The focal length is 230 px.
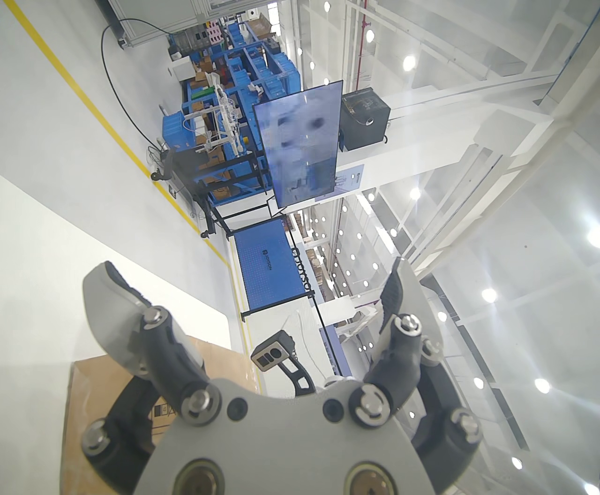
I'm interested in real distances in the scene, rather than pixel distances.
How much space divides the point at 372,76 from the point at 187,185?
466.3 centimetres

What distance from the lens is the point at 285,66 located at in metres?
3.801

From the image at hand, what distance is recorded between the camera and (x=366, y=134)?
10.828 ft

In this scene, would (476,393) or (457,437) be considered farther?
(476,393)

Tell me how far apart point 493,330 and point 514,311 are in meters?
0.728

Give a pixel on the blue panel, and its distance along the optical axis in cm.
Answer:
[261,294], 355.8 cm

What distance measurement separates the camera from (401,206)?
217.41 inches

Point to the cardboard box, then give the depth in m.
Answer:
(88, 379), 0.255 m

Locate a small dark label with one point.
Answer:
(158,410)

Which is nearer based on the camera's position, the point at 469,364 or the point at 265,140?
the point at 265,140

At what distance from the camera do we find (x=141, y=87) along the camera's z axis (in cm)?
227.8

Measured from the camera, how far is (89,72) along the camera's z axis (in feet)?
4.803

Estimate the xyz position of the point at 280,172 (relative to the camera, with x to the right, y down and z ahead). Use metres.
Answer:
(-0.077, -0.908, 2.577)

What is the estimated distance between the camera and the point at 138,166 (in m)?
1.836

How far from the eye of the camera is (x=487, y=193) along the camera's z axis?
4.068 metres

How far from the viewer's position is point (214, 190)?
293.6cm

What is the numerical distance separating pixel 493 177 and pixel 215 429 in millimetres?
5533

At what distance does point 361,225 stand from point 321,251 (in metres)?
1.330

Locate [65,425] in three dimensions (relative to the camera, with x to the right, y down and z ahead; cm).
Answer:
(-25.9, 20.3, 23.1)

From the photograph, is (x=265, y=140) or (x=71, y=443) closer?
(x=71, y=443)
